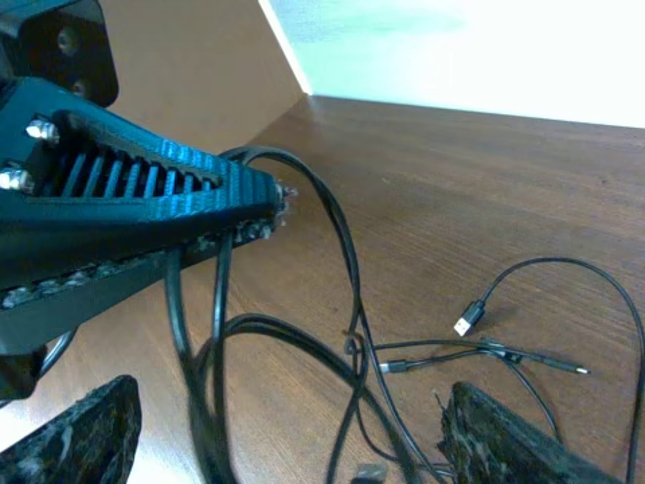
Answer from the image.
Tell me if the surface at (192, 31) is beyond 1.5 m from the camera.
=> No.
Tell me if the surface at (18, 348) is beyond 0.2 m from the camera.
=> No.
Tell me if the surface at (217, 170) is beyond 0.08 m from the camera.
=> Yes.
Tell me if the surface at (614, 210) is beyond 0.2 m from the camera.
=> Yes.
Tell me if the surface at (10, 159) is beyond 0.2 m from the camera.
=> No.
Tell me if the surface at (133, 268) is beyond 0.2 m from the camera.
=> No.
